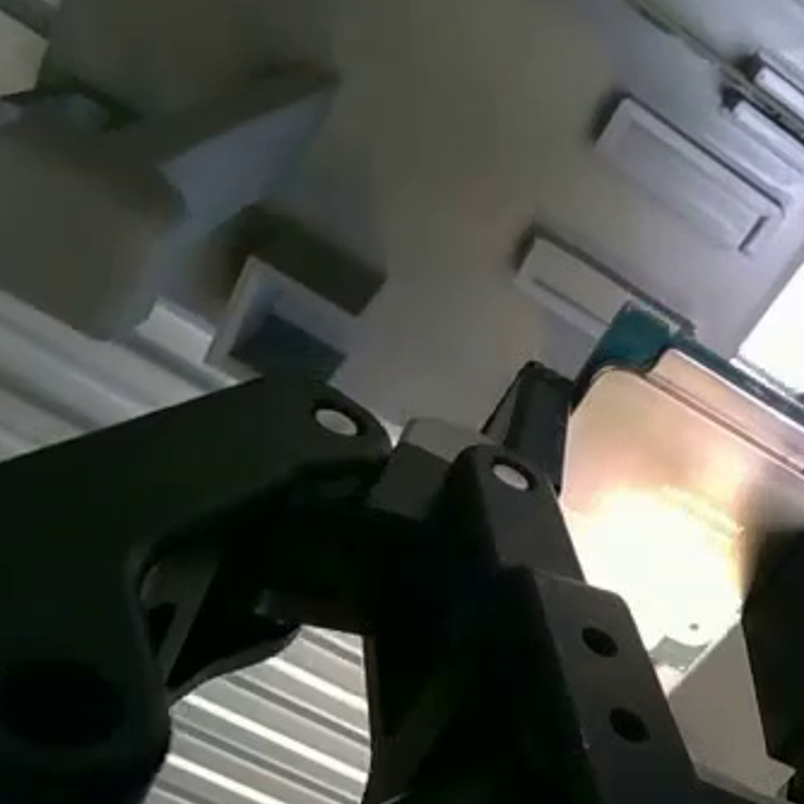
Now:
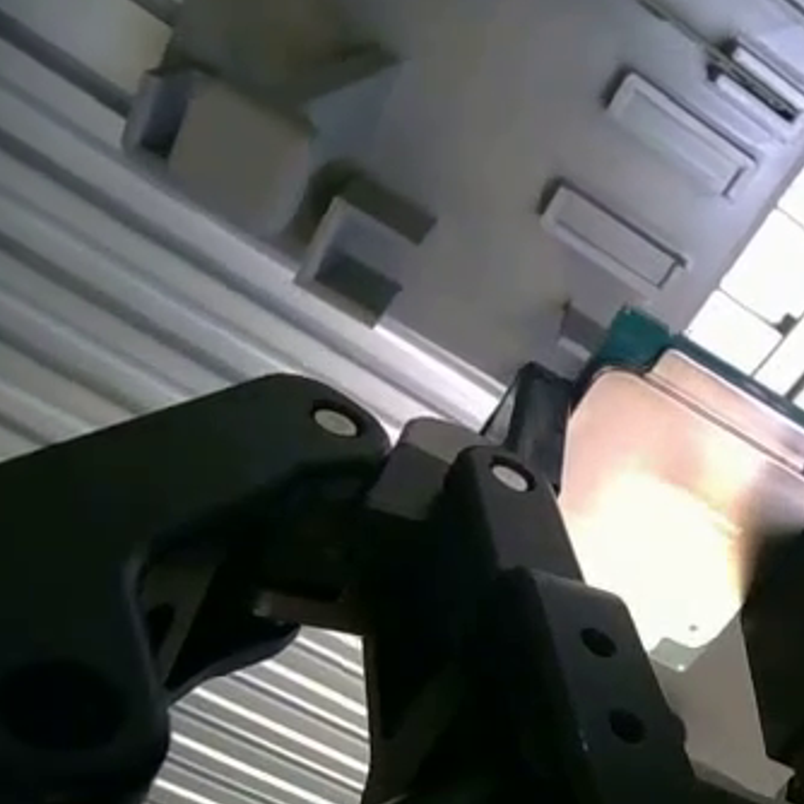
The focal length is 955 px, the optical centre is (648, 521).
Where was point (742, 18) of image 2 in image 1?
[766, 30]
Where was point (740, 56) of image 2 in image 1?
[764, 78]
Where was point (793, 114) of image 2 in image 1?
out of view
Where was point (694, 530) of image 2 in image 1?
moved
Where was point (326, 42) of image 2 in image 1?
[243, 59]
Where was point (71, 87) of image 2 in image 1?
out of view
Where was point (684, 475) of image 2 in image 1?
moved
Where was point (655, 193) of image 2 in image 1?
[657, 245]
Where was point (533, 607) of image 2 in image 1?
on the gripper
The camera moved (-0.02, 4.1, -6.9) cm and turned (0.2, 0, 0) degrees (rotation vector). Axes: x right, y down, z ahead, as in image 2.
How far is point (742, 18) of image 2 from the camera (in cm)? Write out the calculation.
Same point in image 1: (766, 30)
Lens distortion: small
With the camera's turn undone = (766, 30) rotated by (-0.2, 0, 0) degrees = (766, 34)
Disparity in x = 766 − 742 = 24 px
Pixels from centre = 766 − 648 = 118 px
Depth = (focal length × move right − pixels from centre × move ahead) ÷ disparity = (955 × (-0.02) − 118 × (-6.9)) ÷ 24 = (-19.1 − (-814.2)) ÷ 24 = 795.1 ÷ 24 = 33.1 cm
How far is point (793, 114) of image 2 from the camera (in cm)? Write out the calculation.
Same point in image 1: out of view, so can't triangulate
Estimated depth ≈ 33.3 cm
